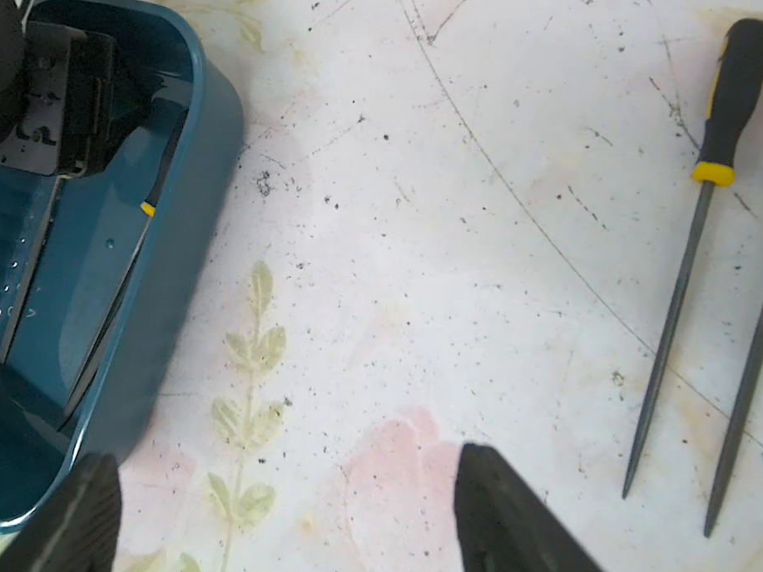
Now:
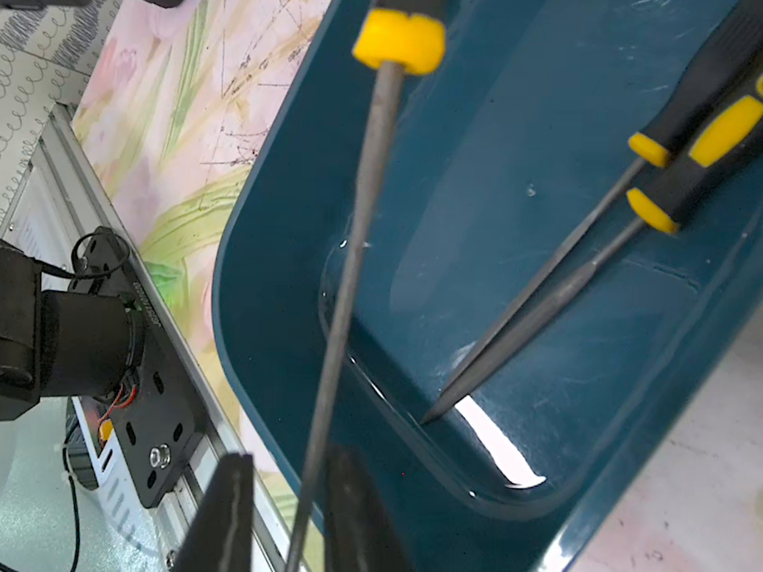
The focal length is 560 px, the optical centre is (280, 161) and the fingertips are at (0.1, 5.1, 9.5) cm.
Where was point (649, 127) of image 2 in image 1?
[148, 197]
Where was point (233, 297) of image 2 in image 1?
out of view
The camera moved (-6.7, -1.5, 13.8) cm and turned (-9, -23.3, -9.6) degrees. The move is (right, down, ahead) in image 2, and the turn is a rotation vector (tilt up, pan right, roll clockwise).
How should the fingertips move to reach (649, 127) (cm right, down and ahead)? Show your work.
Match in image 1: (148, 197)
Lens distortion: small
Without the rotation = (148, 197) rotated by (9, 23.3, 9.6) degrees = (382, 105)
Parallax in x = 382 - 649 = -267 px
Pixels from centre = 382 - 280 = 102 px
Depth = (focal length * move right - pixels from centre * move ahead) / parallax = (560 * (-6.7) - 102 * 13.8) / (-267) = (-3752 - 1407.6) / (-267) = -5159.6 / (-267) = 19.3 cm
Right of the camera = (x - centre x) * depth / focal length = (649 - 280) * 19.3 / 560 = 12.7 cm
Down from the camera = (y - centre y) * depth / focal length = (127 - 161) * 19.3 / 560 = -1.2 cm
From the fingertips = (right, down, depth) - fingertips = (12.7, -1.2, 19.3) - (0.1, 5.1, 9.5) = (12.6, -6.3, 9.8) cm
Is that point where the fingertips would close? no
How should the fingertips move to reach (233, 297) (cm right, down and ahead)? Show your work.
Match in image 1: out of view, so can't triangulate
Depth ≈ 24.8 cm
Right of the camera ≈ -2.1 cm
Down from the camera ≈ 5.6 cm
From the fingertips = (right, down, depth) - fingertips = (-2.1, 5.6, 24.8) - (0.1, 5.1, 9.5) = (-2.2, 0.5, 15.3) cm
Is that point where the fingertips would close? no
